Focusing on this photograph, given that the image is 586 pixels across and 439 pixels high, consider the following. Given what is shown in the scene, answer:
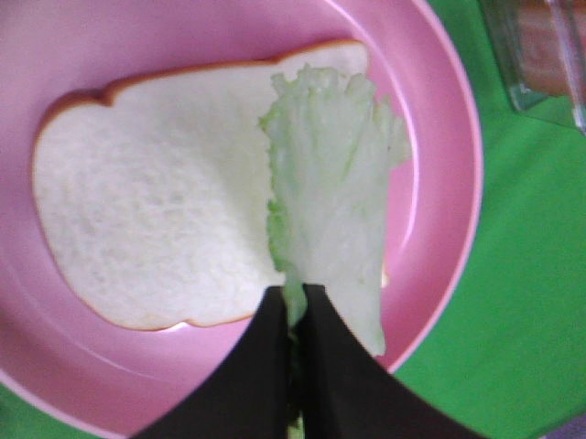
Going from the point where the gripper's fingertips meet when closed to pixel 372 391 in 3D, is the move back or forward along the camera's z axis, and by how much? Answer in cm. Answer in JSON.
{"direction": "back", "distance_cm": 5.0}

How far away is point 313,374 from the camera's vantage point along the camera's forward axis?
8.1cm

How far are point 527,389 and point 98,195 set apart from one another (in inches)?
10.76

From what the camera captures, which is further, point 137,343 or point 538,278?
point 538,278

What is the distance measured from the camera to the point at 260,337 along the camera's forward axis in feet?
0.294

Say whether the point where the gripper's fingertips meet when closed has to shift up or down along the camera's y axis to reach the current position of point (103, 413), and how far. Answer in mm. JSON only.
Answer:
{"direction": "down", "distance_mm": 52}

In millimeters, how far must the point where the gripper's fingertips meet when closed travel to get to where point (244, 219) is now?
58

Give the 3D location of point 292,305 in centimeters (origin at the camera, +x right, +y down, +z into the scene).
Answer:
(0.0, 2.5, 10.4)

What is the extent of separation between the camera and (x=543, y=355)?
27.8 cm

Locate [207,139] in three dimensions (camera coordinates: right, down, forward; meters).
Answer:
(-0.029, -0.021, 0.158)

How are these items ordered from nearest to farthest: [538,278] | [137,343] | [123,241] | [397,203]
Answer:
[123,241], [137,343], [397,203], [538,278]

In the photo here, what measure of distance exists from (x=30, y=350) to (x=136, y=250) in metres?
0.053

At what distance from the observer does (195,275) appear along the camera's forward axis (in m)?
0.175

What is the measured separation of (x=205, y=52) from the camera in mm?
171

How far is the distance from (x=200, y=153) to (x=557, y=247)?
0.215 meters

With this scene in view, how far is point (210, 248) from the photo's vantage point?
0.173 m

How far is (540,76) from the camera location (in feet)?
0.674

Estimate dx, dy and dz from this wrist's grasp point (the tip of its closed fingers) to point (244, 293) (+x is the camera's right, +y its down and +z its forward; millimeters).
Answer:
(-19, 6, 60)

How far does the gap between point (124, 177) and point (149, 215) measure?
1.7 centimetres

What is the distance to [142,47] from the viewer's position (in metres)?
0.163

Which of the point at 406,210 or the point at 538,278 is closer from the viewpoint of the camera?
the point at 406,210

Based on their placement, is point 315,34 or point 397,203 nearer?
point 315,34

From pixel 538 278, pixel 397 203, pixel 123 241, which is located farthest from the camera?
pixel 538 278

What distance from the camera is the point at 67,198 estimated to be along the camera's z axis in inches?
6.06

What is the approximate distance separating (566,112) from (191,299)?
0.680 ft

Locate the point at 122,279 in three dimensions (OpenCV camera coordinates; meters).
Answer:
(-0.063, 0.030, 0.170)

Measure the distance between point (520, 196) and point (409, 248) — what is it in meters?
0.076
